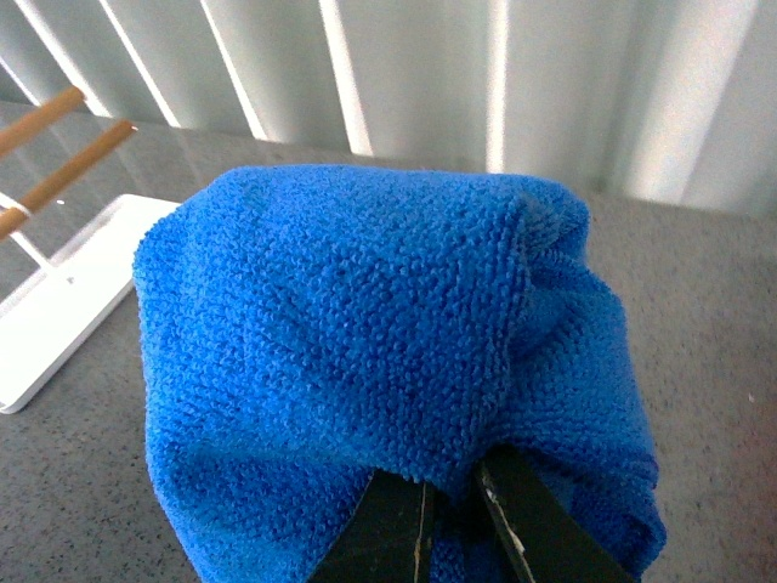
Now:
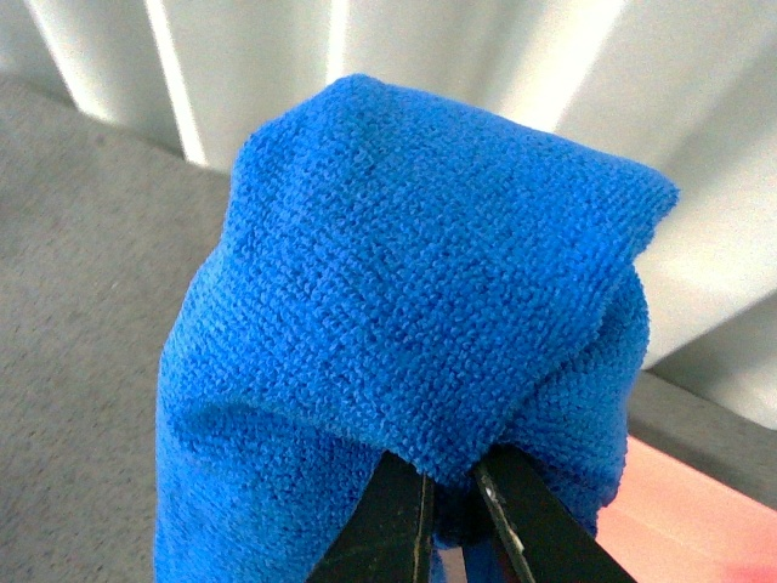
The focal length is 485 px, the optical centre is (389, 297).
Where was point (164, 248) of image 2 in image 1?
hidden
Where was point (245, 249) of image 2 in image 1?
moved
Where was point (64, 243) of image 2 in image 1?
hidden
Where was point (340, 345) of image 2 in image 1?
moved
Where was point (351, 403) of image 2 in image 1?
moved
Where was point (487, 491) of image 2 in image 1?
on the gripper
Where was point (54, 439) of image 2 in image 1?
hidden
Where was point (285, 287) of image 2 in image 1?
moved
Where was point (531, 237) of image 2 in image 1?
moved
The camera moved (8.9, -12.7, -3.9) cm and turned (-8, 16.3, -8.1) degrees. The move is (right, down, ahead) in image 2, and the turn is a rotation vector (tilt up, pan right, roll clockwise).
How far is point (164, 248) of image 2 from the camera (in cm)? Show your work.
Same point in image 1: hidden, so can't triangulate
Estimated depth ≈ 49.0 cm
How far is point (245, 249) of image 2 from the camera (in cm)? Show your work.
Same point in image 1: it moved, so can't triangulate
Estimated depth ≈ 8.4 cm
